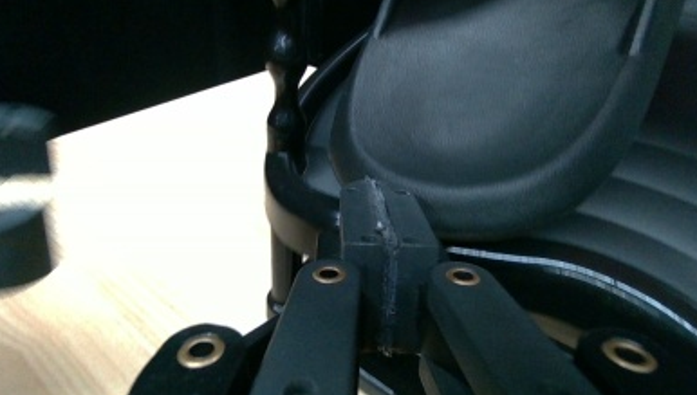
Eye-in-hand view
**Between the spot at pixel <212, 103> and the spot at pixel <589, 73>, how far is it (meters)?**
0.396m

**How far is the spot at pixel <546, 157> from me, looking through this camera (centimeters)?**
Maybe 12.3cm.

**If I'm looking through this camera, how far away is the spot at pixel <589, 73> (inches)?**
Its depth is about 5.2in.

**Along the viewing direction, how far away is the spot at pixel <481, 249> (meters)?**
The spot at pixel <481, 249> sits about 0.108m away.

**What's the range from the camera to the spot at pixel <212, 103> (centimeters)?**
Roughly 44.3cm from the viewpoint.

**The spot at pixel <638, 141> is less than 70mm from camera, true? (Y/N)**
N

